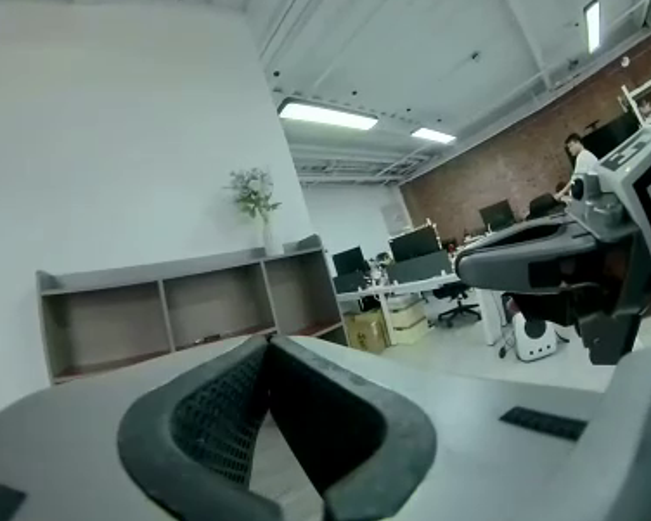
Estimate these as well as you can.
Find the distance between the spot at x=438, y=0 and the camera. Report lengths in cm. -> ~170.4 cm
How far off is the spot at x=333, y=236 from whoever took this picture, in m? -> ~5.121 m
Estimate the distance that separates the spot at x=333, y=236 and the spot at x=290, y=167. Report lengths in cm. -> ~393.2 cm
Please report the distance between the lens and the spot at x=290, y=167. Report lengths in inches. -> ~47.3 in
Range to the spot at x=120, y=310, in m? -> ~0.668 m
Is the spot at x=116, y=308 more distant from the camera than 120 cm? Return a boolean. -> false
